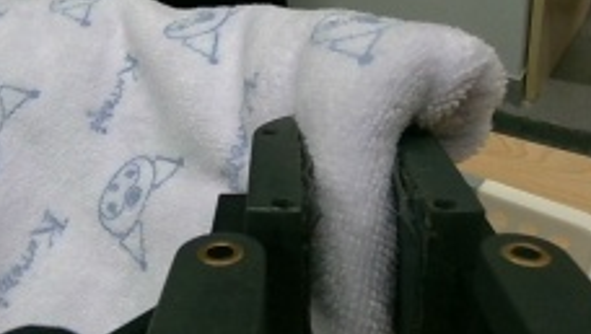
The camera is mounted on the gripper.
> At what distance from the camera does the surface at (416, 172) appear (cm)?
About 8.5 cm from the camera.
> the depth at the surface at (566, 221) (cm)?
It's roughly 26.5 cm from the lens.
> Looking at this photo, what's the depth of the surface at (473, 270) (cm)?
Somewhere near 7.8 cm.
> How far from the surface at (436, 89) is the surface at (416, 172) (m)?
About 0.019 m.
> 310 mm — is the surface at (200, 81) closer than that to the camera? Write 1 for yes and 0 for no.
1
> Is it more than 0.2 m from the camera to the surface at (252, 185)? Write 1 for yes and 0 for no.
0
